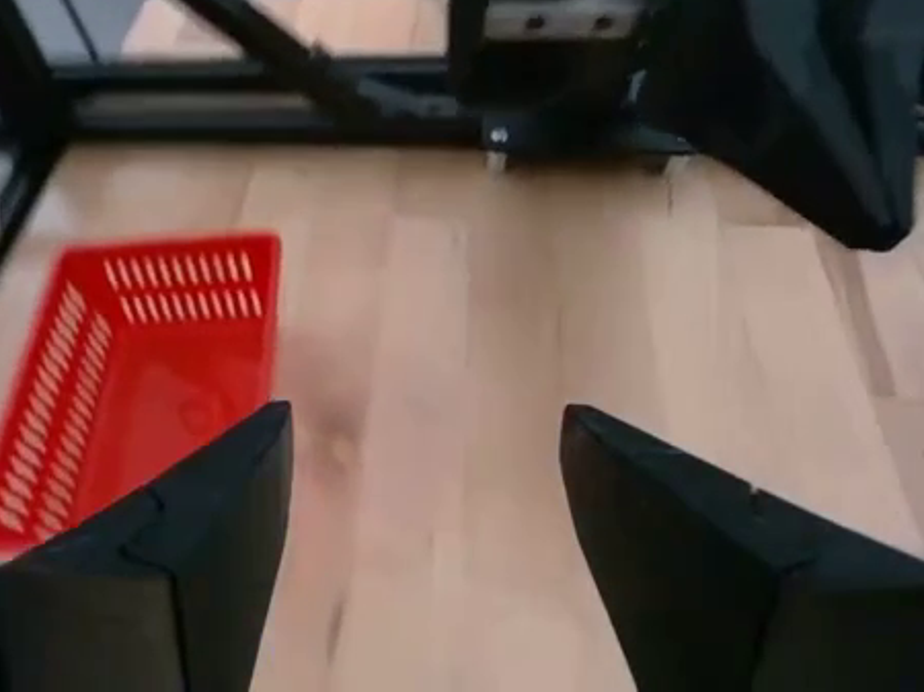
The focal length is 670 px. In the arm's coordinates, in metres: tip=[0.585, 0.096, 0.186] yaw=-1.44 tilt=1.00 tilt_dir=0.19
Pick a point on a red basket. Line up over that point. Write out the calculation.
Red basket: pixel (128, 382)
Where the gripper would land: (445, 657)
Gap right in the image ≈ -0.155 m
Gap up in the image ≈ 0.131 m
Image right, in the arm's axes = (cos(yaw), sin(yaw)) = (cos(-1.44), sin(-1.44)) = (0.130, -0.991)
Image up, in the arm's axes = (-sin(yaw), cos(yaw)) = (0.991, 0.130)
Move = gap right · image right + gap up · image up = -0.155 · (0.130, -0.991) + 0.131 · (0.991, 0.130) = (0.110, 0.171) m
New position = tip + move = (0.585, 0.096) + (0.110, 0.171) = (0.695, 0.267) m
Length of the move = √(0.110² + 0.171²) = 0.203 m
Lined up before moving (within 0.02 m)? 0.203 ≥ 0.02, so no
